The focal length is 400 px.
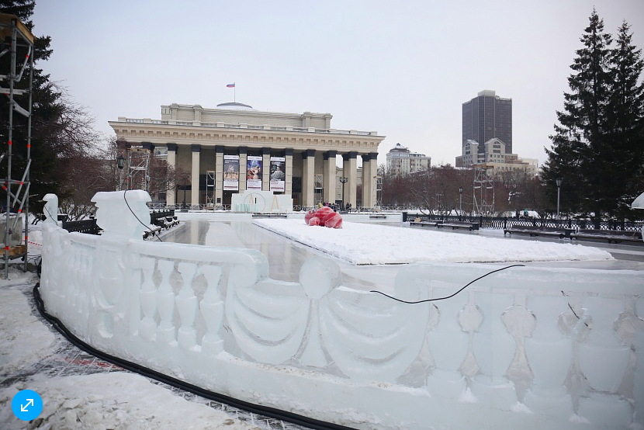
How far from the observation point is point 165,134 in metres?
66.9

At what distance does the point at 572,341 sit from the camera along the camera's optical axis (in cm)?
193

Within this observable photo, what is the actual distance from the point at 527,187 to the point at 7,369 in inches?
2418

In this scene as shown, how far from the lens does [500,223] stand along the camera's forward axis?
28641 mm

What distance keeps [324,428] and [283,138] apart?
71.2 m

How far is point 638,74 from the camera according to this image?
29484 millimetres

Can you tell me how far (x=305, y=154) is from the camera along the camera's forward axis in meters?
74.6

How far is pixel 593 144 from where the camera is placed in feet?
98.1

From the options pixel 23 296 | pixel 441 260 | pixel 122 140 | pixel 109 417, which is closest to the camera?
pixel 109 417

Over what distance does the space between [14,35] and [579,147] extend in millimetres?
34685

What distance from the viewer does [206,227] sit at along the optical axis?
2392cm

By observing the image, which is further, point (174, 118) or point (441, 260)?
point (174, 118)

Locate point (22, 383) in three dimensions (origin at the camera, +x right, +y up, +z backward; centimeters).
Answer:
(-229, -129, -304)

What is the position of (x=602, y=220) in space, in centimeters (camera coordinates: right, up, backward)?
(2117, -38, -3012)

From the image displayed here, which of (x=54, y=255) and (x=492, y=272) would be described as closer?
(x=492, y=272)

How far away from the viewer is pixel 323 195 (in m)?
75.7

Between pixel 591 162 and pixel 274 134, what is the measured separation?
2021 inches

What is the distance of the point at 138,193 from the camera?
3.88 meters

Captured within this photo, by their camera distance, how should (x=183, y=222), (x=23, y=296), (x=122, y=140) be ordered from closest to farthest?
(x=23, y=296) < (x=183, y=222) < (x=122, y=140)

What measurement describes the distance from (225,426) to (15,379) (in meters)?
1.92

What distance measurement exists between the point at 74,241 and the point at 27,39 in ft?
20.3

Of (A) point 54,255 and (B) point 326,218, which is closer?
(A) point 54,255

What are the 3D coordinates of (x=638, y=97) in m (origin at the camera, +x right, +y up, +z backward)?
(22.89, 8.49, -28.83)
